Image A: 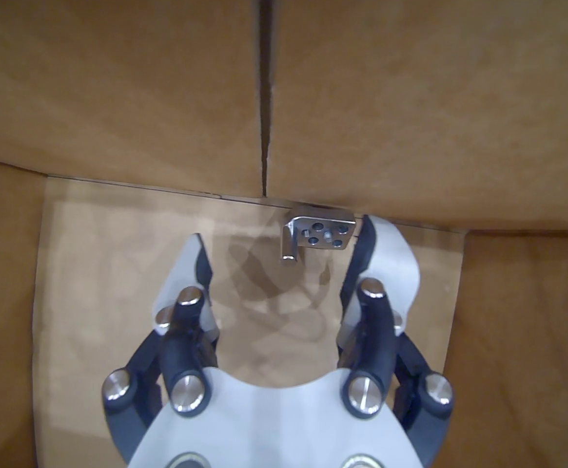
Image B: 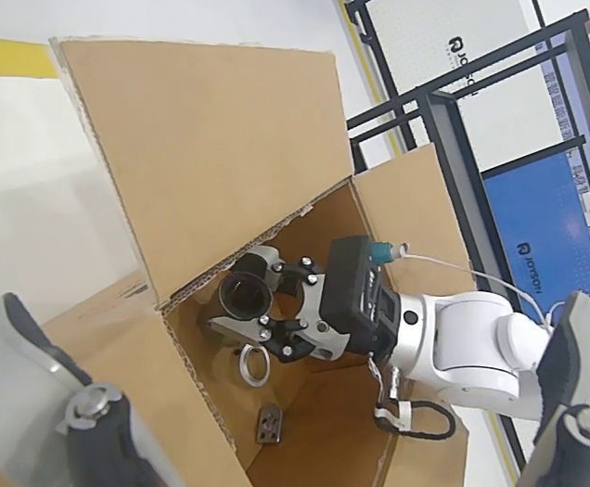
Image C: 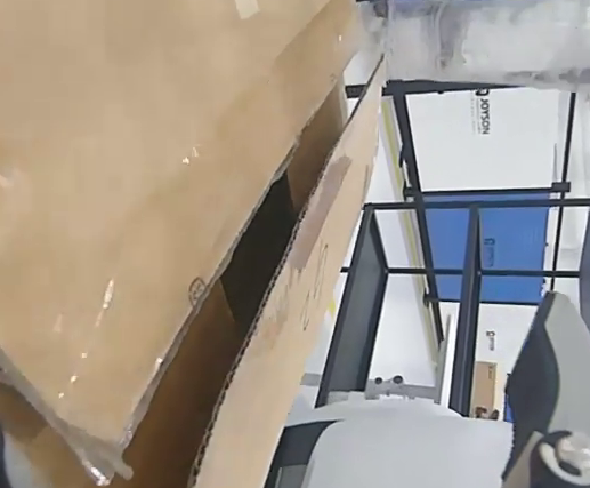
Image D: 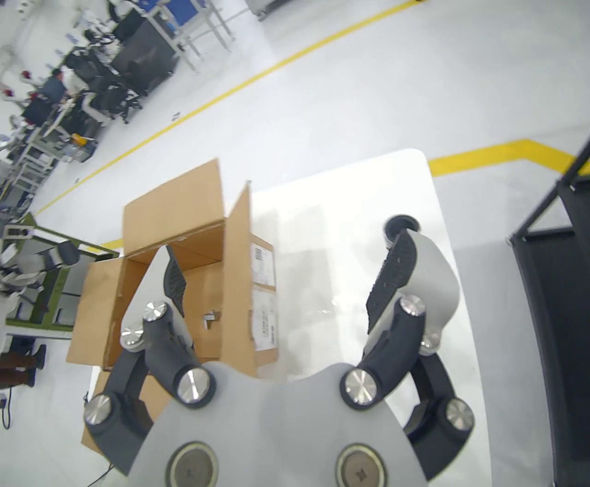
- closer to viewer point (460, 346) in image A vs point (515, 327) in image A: point (515, 327) in image A
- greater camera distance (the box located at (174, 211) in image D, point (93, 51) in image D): point (93, 51) in image D
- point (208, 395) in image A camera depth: 5.9 cm
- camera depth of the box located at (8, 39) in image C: 10.3 cm
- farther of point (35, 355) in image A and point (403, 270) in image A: point (35, 355) in image A
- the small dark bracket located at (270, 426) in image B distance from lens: 46.1 cm
